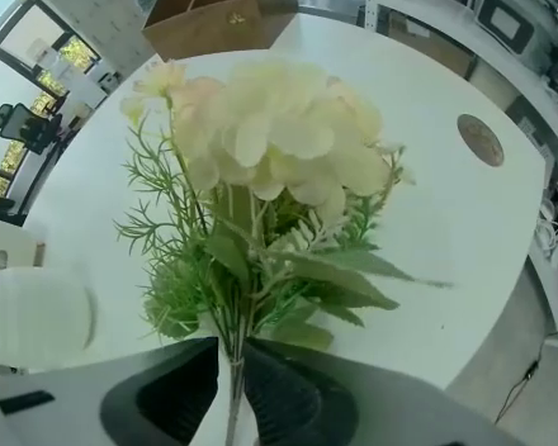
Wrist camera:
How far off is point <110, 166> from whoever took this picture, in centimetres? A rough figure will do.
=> around 20 cm
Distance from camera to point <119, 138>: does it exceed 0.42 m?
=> no
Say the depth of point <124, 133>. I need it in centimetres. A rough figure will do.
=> around 22 cm
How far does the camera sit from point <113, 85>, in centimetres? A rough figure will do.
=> around 175 cm
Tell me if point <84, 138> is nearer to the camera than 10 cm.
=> no
